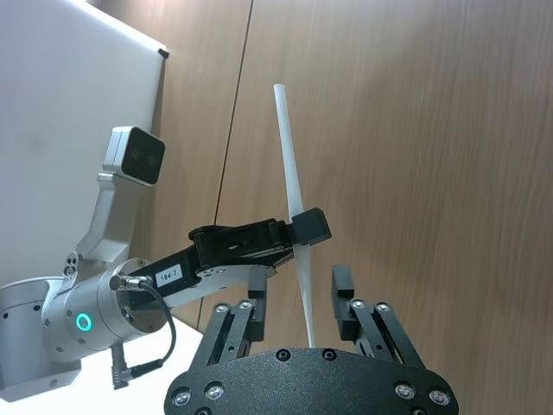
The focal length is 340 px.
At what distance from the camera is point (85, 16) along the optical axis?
800mm

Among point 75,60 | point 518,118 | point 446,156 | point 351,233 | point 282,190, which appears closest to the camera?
point 518,118

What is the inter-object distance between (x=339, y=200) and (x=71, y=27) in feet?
2.45

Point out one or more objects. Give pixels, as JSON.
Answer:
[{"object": "straw", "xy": [288, 146]}]

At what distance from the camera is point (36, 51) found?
0.74 meters

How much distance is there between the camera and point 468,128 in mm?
417

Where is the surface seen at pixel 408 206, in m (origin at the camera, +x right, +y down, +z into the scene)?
(0.177, -0.001, 0.458)

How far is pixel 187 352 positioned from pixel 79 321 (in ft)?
1.41

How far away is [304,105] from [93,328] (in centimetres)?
47.1

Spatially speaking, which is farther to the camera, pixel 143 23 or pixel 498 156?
pixel 143 23

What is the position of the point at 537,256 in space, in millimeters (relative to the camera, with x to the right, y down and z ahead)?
(273, 52, 353)

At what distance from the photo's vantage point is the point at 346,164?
1.742 ft

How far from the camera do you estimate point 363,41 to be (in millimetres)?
531

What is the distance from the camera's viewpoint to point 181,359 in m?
0.63

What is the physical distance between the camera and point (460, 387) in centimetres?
38.5

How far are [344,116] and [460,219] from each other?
237 millimetres

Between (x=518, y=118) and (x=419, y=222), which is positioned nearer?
(x=518, y=118)

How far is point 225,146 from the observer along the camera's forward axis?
2.445 feet
